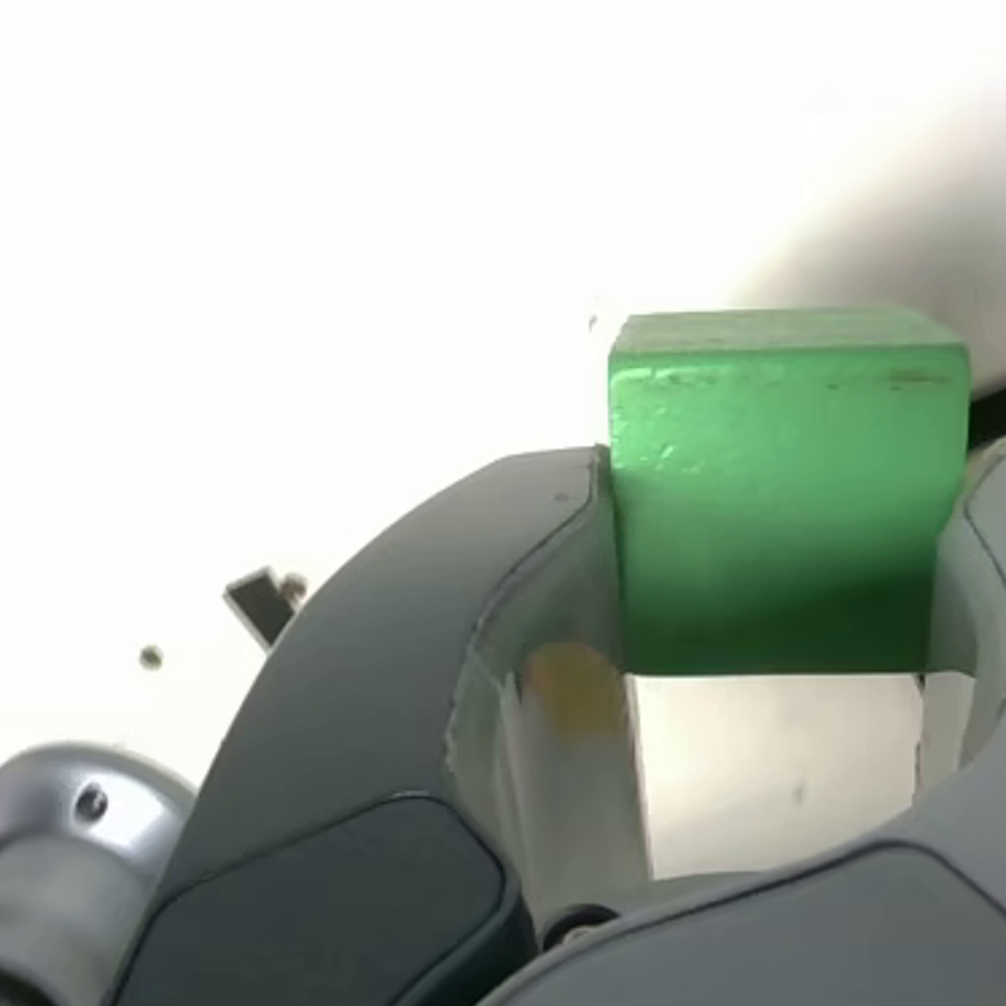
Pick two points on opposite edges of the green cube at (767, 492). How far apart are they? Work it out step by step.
Actual size ~ 3.5 cm
Opposite edges: (614, 492), (956, 492)
Size in the image = 956 - 614 = 342 px
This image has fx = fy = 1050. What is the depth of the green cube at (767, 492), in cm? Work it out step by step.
Distance from the camera = focal length * actual size / size in the image = 1050 * 3.5 / 342 = 10.7 cm
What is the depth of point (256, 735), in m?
0.082
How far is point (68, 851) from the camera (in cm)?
36.6
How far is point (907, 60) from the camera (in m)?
0.255
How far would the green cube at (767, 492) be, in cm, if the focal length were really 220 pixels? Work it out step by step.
Distance from the camera = focal length * actual size / size in the image = 220 * 3.5 / 342 = 2.3 cm
